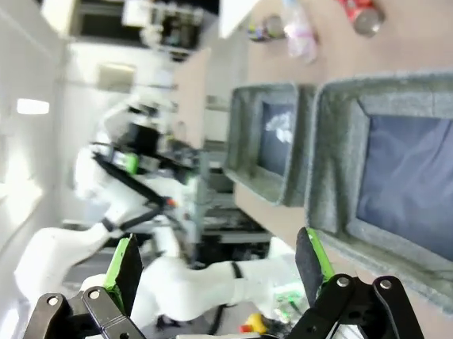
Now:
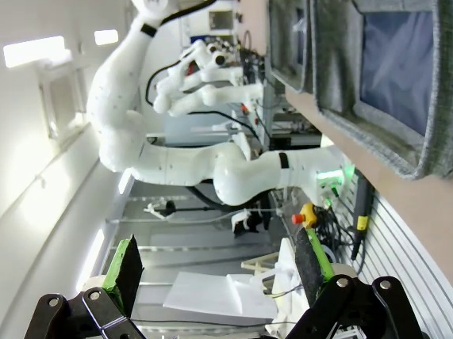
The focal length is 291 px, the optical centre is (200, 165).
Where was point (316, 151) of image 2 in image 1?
[271, 262]
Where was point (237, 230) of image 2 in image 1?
[157, 324]
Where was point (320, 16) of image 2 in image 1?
[322, 116]
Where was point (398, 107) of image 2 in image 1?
[415, 228]
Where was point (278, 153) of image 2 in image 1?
[229, 264]
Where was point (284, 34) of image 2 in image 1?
[244, 131]
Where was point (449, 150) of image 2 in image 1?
out of view
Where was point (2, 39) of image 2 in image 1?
out of view
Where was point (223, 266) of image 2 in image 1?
out of view
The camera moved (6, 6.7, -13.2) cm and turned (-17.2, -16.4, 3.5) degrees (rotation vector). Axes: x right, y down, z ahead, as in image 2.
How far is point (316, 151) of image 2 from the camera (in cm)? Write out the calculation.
In image 1: (271, 262)
Lens distortion: too large to triangulate
Depth ≈ 84.6 cm
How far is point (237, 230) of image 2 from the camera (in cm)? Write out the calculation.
In image 1: (157, 324)
Lens distortion: too large to triangulate
Depth ≈ 368.6 cm
